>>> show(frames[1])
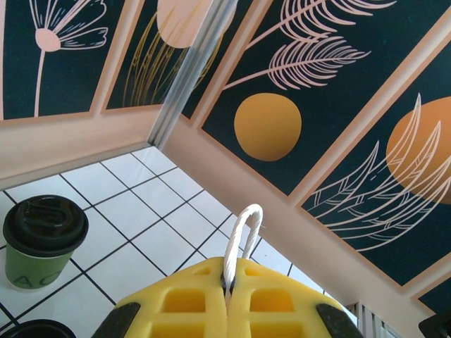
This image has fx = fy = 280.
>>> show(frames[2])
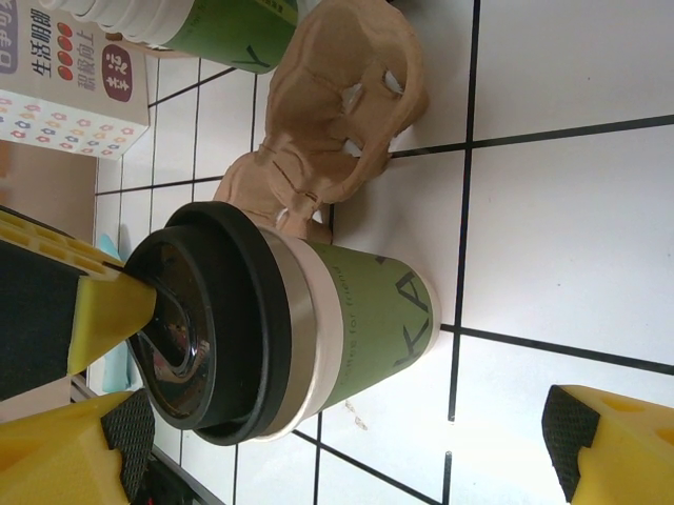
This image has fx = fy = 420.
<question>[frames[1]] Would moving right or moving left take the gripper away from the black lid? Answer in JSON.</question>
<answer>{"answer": "right"}</answer>
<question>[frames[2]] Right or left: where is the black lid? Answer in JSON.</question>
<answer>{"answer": "left"}</answer>
